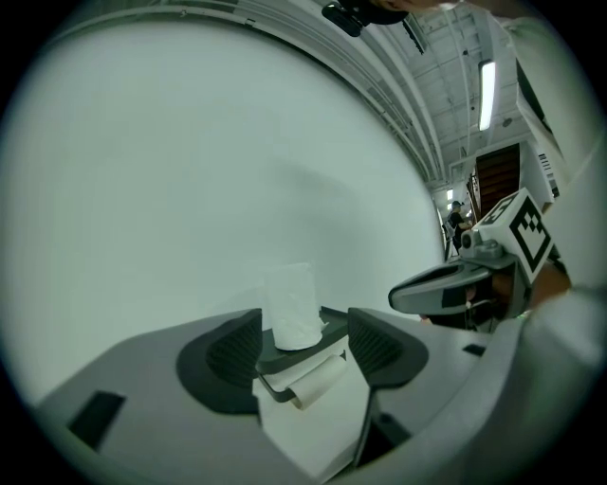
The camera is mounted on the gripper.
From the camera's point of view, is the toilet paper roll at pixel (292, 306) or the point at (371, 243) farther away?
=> The point at (371, 243)
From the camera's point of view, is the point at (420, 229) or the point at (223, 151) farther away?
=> The point at (420, 229)
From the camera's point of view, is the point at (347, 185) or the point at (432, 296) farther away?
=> The point at (347, 185)
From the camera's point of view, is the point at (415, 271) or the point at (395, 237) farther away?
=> The point at (415, 271)
